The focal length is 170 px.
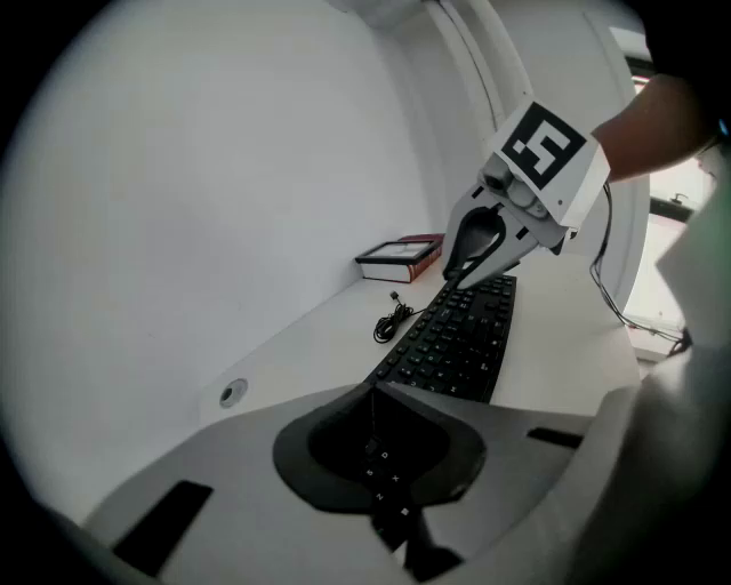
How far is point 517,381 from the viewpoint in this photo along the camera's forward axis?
5.66 inches

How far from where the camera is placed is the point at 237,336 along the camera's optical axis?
1.078 feet

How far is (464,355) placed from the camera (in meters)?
0.175

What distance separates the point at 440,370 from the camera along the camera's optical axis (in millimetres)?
169

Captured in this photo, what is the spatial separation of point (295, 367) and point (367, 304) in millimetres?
198

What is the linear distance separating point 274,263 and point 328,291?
165 millimetres

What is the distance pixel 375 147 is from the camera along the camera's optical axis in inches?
19.22

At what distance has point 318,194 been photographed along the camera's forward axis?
401mm

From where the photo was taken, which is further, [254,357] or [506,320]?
[254,357]

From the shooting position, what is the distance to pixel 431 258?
17.70 inches

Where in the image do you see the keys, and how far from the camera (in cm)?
[458,337], 20.1 cm

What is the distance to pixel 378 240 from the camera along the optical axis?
57.7 cm

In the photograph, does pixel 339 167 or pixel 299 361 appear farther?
pixel 339 167

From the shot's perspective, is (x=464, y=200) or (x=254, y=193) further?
(x=254, y=193)

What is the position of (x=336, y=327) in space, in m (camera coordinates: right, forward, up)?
(-0.062, 0.346, -0.067)

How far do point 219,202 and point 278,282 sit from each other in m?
0.215

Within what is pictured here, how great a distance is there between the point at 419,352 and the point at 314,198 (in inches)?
16.68

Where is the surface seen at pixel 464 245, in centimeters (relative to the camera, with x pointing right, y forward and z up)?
(11.4, 18.2, 5.9)
